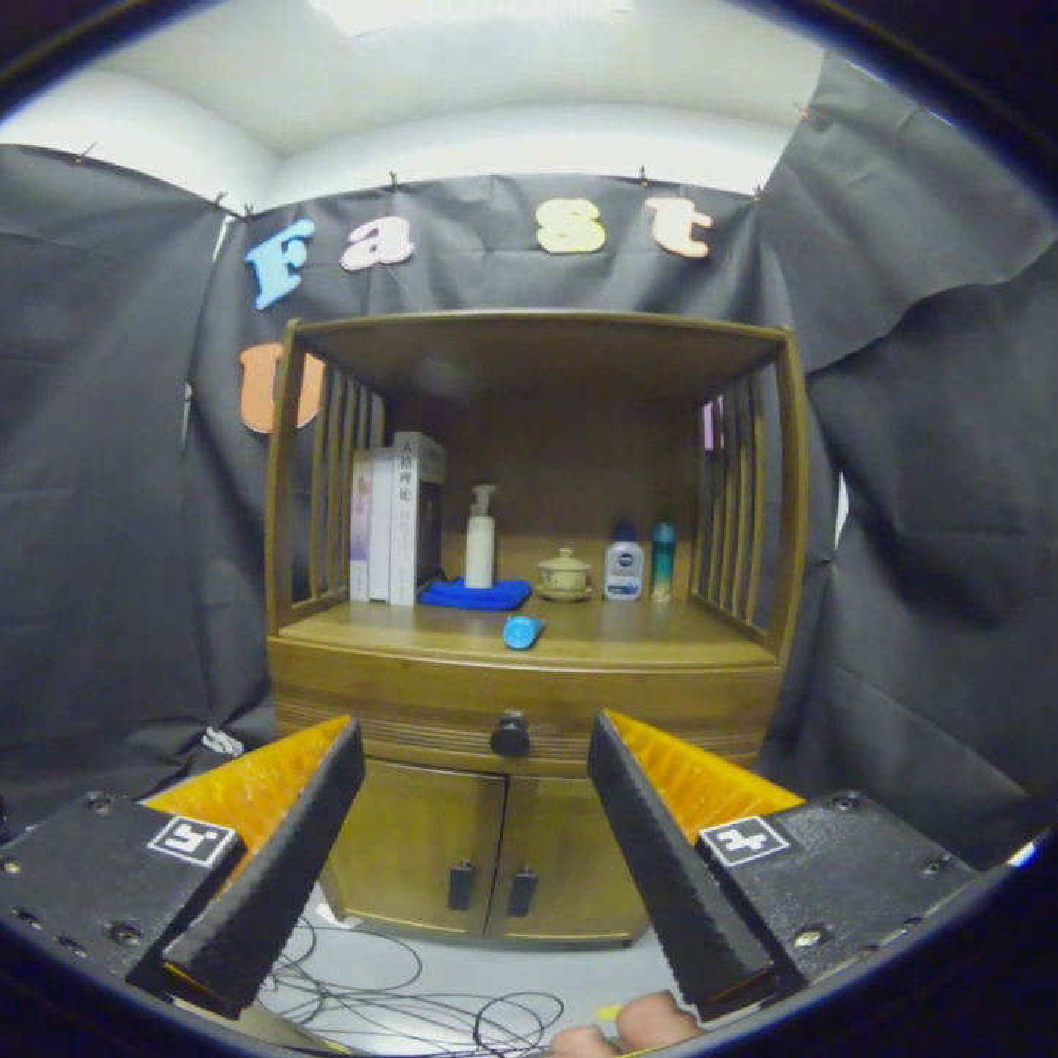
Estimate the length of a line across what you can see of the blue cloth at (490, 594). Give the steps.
True span ≈ 15.0 cm
Endpoints: (422, 593), (528, 595)
Apparent span = √((528 − 422)² + (595 − 593)²) = 106 px
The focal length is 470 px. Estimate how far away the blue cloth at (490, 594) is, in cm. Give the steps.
Distance from the camera = focal length × true span ÷ apparent span = 470 × 15.0 ÷ 106 = 66.5 cm
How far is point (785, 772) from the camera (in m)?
0.911
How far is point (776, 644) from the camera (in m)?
0.403
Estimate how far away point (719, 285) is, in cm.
109.6
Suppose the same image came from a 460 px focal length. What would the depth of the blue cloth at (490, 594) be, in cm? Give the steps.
Distance from the camera = focal length × true span ÷ apparent span = 460 × 15.0 ÷ 106 = 65.1 cm
